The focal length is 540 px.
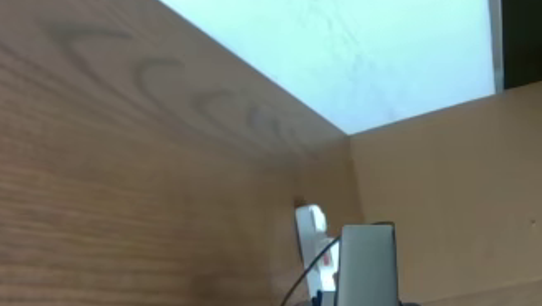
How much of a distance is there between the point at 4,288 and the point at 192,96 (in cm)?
31.7

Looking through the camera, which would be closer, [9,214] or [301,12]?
[9,214]

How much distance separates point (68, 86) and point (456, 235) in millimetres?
898

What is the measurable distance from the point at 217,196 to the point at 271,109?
0.871 ft

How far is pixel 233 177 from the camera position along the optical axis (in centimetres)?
67.6

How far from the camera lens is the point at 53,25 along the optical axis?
1.496 feet

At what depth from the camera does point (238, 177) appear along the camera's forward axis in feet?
2.267

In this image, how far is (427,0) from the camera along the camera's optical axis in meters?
0.654

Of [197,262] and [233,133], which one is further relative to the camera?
[233,133]

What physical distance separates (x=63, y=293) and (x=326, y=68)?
1.844 ft

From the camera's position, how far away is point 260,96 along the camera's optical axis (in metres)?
0.825

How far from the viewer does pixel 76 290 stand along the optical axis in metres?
0.408

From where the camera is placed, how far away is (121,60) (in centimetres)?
52.7

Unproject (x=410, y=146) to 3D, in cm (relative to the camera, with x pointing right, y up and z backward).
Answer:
(32.1, 1.5, -120.2)

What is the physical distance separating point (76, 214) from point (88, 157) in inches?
1.91

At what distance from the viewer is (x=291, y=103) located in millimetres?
950

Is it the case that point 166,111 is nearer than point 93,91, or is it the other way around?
point 93,91

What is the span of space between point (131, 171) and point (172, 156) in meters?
0.072

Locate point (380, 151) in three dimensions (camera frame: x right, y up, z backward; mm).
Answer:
(257, 4, -1233)

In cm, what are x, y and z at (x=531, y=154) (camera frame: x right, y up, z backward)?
(55.4, -0.5, -107.1)

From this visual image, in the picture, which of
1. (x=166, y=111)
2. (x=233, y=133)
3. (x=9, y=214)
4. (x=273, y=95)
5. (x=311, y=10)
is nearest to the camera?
(x=9, y=214)

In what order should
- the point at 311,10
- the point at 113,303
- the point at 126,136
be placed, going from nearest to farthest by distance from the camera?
the point at 113,303 → the point at 126,136 → the point at 311,10

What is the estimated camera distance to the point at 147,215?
504mm
